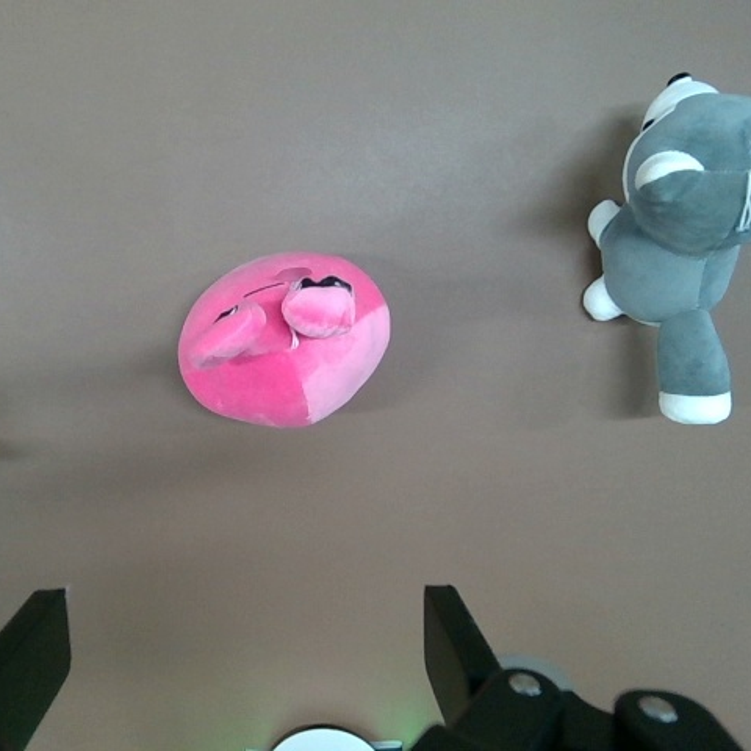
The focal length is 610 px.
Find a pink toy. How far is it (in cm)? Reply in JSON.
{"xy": [288, 332], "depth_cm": 44.8}
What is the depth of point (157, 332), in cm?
61.2
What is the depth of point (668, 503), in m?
0.623
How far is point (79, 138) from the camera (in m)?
0.578
